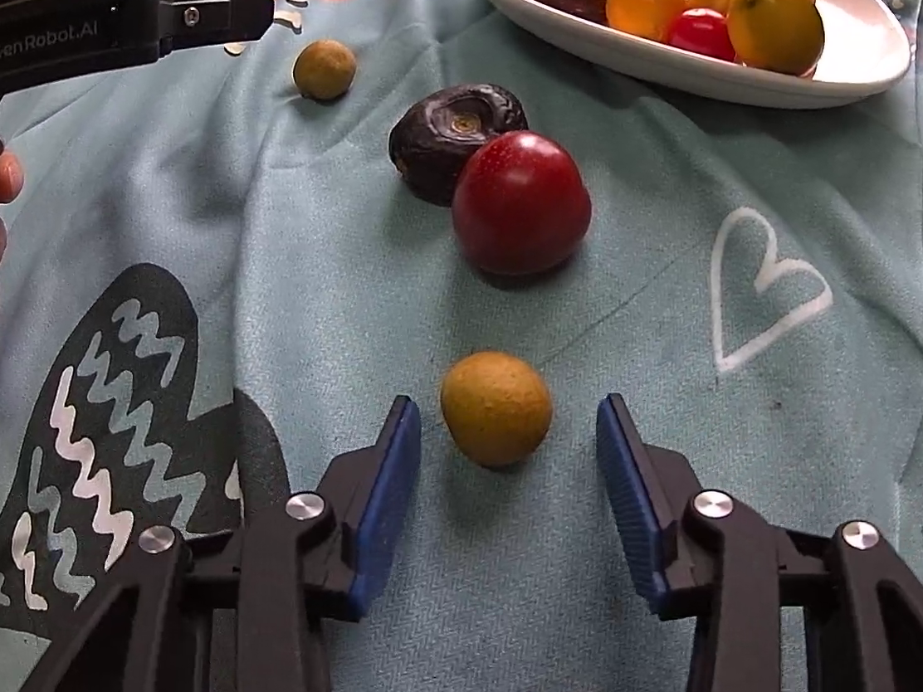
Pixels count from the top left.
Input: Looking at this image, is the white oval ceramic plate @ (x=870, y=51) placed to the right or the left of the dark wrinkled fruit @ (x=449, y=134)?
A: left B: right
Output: B: right
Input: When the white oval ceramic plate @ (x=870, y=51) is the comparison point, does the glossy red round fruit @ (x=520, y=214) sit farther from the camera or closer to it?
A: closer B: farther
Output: A: closer
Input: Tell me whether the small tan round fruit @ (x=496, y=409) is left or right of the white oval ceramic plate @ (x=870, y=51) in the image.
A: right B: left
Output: B: left
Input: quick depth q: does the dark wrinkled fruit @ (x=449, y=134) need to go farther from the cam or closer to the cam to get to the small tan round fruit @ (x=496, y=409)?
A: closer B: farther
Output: A: closer
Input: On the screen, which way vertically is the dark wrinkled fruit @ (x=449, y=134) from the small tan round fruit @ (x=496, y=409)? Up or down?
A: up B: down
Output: A: up
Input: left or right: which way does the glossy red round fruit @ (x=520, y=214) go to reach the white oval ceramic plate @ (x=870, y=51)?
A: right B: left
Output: A: right
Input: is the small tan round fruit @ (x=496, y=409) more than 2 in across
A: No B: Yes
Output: A: No
